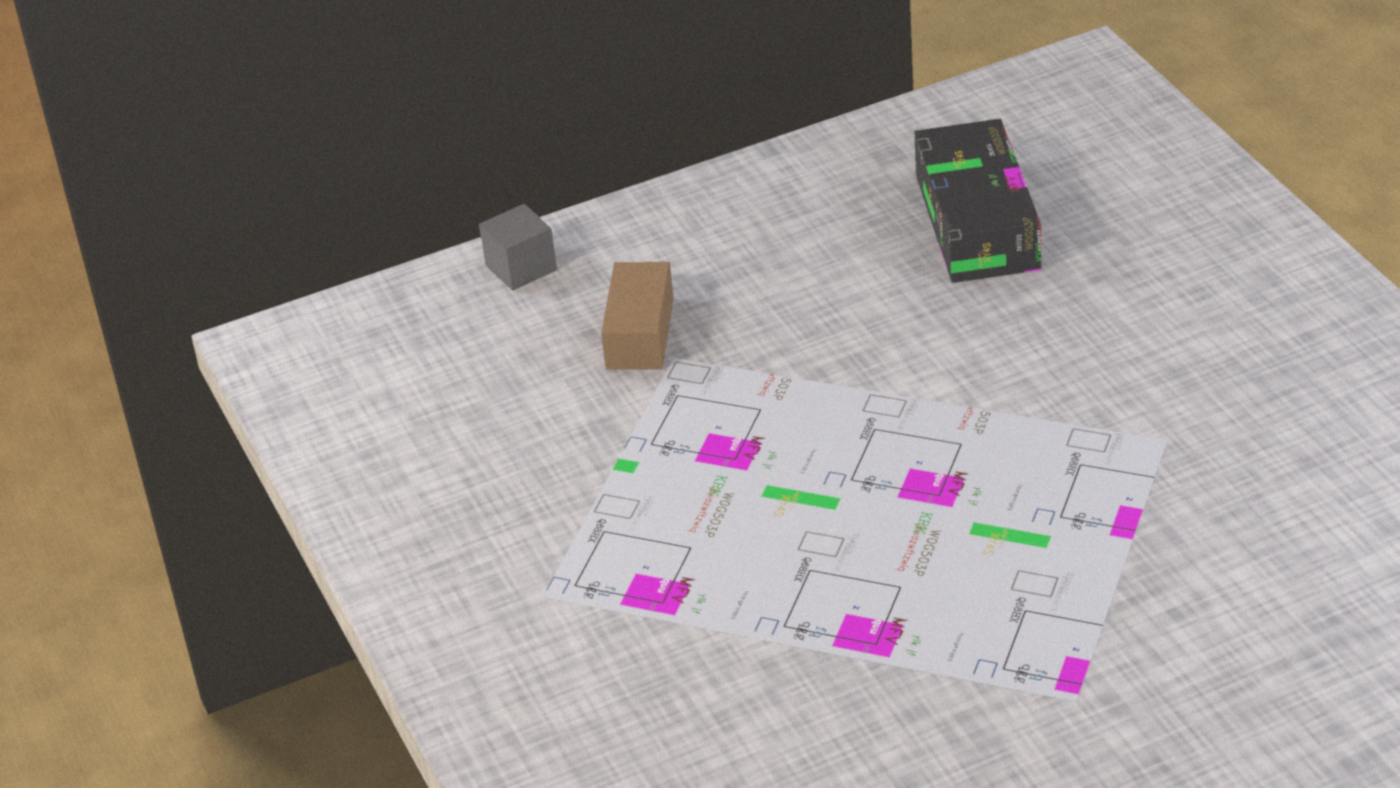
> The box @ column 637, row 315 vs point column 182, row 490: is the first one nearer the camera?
yes
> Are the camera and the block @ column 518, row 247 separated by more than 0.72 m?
yes
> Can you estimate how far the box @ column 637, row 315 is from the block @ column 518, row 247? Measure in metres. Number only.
0.10
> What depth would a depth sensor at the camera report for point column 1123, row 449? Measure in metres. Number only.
1.66
